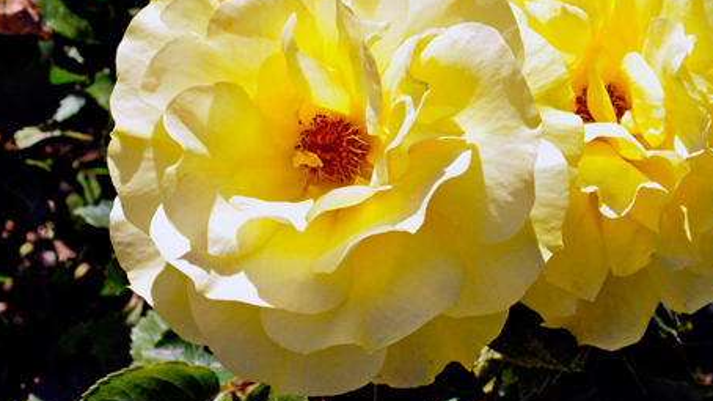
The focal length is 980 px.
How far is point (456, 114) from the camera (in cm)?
21.5
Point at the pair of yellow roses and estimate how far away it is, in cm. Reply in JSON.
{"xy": [448, 145], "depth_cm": 21.5}
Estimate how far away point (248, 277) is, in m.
0.210
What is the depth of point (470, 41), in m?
0.210
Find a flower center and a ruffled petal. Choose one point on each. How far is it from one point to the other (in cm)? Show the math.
Flower center: at (330, 150), depth ~ 24.7 cm
Ruffled petal: at (484, 125), depth ~ 21.0 cm
Difference in the image plane ~ 3.7 cm
Depth difference = 24.7 - 21.0 = 3.7 cm
Total distance = sqrt(difference in the image plane**2 + depth difference**2) = sqrt(3.7**2 + 3.7**2) = 5.2 cm
